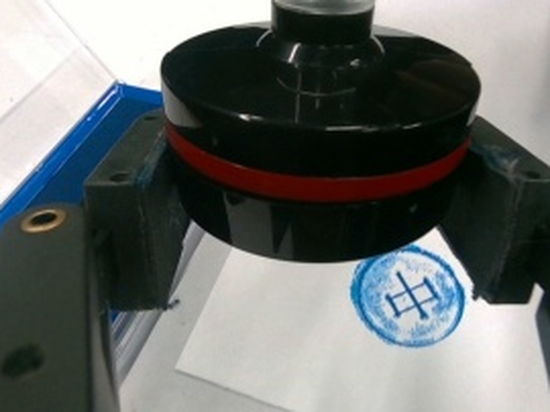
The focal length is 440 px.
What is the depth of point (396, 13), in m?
0.295
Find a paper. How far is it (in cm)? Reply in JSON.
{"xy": [284, 345], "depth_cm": 16.3}
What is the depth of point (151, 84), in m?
0.275
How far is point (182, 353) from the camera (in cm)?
16.5
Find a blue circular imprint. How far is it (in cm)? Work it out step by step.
Position in the image: (408, 290)
Edge pixels: (359, 314), (460, 282)
Size in the image = sqrt((460 - 359)^2 + (314 - 282)^2) = 106 px
Actual size: about 4.1 cm
Distance from the camera = focal length * actual size / size in the image = 440 * 4.1 / 106 = 17.0 cm
